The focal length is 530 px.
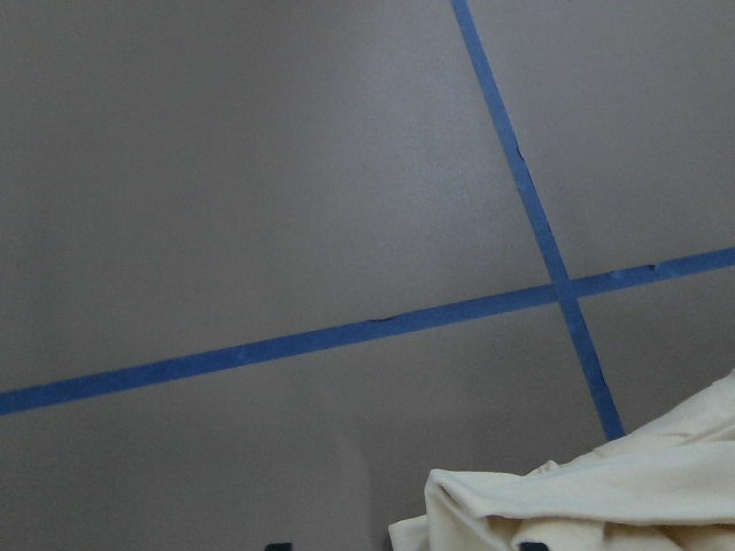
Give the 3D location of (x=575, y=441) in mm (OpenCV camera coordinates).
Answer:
(101, 79, 260)

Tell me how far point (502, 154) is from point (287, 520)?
227 mm

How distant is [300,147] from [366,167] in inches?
1.57

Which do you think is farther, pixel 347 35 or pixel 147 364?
pixel 347 35

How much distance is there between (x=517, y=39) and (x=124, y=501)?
0.343 meters

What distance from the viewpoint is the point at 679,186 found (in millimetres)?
315

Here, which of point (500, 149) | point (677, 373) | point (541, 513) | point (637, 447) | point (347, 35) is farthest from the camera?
point (347, 35)

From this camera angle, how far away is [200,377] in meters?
0.259

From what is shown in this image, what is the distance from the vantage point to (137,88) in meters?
0.313

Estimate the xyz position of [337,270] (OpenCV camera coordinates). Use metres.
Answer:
(-0.016, -0.004, 0.282)

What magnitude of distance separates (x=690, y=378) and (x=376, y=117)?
222mm

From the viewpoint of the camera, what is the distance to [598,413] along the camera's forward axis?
26.5 cm

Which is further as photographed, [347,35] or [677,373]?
[347,35]

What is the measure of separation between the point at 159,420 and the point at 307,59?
0.224 metres

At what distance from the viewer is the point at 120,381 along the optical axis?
256mm

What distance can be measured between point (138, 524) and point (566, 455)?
0.655ft

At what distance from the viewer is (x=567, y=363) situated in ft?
0.896

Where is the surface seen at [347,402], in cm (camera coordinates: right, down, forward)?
(-1.0, 6.0, 25.9)

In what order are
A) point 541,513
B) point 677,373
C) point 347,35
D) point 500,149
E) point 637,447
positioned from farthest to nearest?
point 347,35 → point 500,149 → point 677,373 → point 637,447 → point 541,513

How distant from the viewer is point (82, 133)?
0.987ft

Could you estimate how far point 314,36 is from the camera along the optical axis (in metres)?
0.335

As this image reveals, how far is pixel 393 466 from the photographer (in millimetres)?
251

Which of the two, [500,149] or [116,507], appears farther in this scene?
[500,149]
